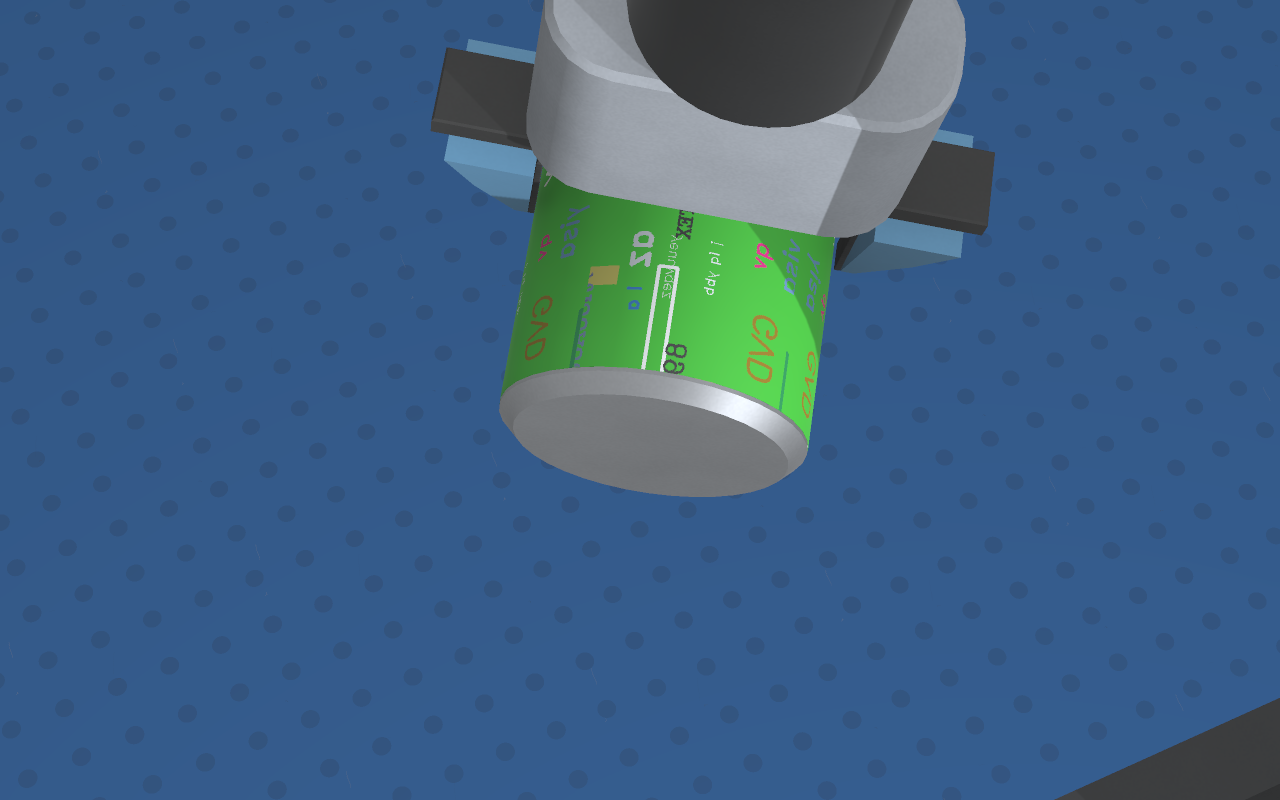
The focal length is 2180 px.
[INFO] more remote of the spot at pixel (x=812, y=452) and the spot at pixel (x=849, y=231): The spot at pixel (x=812, y=452)
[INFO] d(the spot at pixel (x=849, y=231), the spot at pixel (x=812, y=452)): 1.14 metres
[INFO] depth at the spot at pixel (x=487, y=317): 1.65 metres
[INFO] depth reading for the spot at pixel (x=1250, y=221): 1.70 metres
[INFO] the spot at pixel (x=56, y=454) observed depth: 1.60 metres
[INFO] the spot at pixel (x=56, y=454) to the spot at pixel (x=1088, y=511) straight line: 0.75 metres
